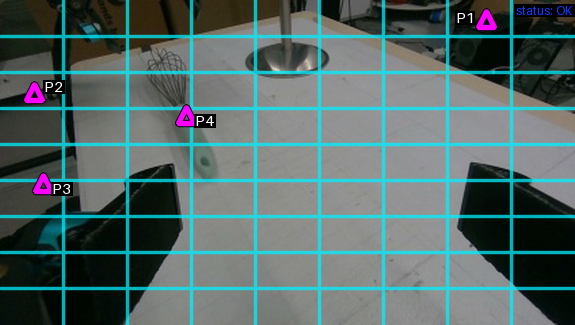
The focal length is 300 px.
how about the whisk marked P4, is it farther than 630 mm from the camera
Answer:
No.
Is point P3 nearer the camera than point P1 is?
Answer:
Yes.
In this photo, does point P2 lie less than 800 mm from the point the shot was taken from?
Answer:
No.
